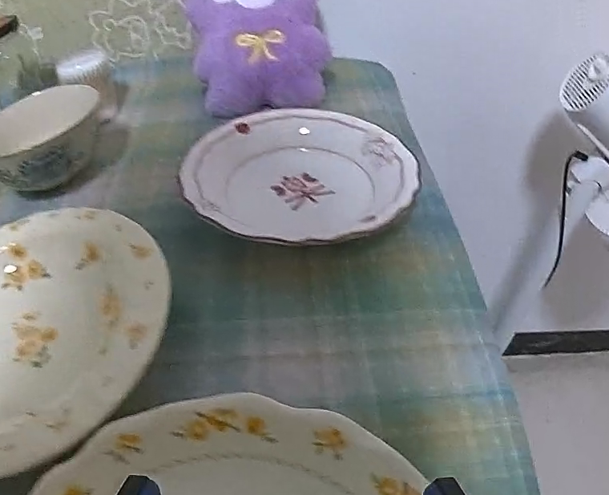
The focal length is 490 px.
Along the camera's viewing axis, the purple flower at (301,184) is 390 mm out.
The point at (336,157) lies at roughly 414 mm from the camera.
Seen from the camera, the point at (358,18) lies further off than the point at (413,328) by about 280 mm.
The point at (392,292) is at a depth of 314 mm.
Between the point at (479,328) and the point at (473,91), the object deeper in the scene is the point at (473,91).
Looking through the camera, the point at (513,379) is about 1086 mm away.
